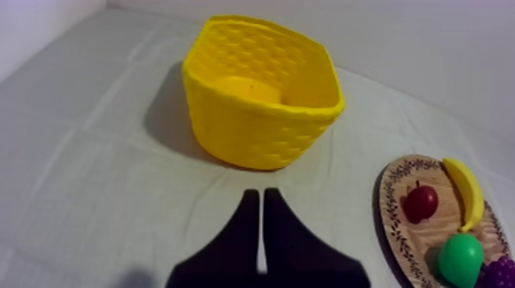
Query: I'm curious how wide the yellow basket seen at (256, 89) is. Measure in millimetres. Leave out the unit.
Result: 177
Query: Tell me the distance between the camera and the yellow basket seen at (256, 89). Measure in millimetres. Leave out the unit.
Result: 514
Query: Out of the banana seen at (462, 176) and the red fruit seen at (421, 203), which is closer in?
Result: red fruit
